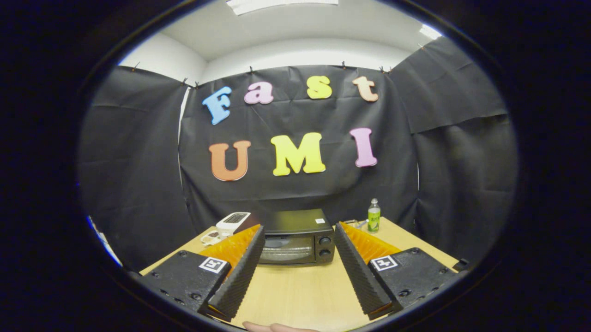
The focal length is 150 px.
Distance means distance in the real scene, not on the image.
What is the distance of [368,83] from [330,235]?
1.185 meters

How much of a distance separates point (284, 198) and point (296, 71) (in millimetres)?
1085

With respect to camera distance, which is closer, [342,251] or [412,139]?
[342,251]

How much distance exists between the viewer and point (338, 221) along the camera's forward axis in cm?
85.4

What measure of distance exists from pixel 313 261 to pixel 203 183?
87.9 cm

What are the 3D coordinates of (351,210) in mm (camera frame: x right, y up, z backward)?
(321, -302, -856)

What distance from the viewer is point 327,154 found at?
899 millimetres

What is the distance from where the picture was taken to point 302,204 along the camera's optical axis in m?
0.871

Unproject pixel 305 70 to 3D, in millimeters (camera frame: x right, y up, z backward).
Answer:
(45, 882, -916)

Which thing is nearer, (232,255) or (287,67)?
(232,255)

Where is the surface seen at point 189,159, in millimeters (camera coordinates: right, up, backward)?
(-801, 76, -866)

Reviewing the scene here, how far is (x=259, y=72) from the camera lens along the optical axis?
924 mm

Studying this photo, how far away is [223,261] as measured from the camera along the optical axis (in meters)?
0.065

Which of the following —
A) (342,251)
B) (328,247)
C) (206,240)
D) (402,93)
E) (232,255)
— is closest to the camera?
(232,255)

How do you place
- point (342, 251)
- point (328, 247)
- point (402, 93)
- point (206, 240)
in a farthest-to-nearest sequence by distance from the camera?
point (402, 93) > point (206, 240) > point (328, 247) > point (342, 251)

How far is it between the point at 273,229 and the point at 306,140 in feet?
2.135

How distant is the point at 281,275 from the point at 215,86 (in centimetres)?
150.0

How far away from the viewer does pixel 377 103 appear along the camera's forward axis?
2.819 feet

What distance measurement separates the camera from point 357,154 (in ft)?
2.841

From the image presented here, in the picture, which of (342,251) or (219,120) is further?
(219,120)

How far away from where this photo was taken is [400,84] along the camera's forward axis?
77.1 cm

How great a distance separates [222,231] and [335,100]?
108.2cm

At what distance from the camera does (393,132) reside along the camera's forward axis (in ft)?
2.796
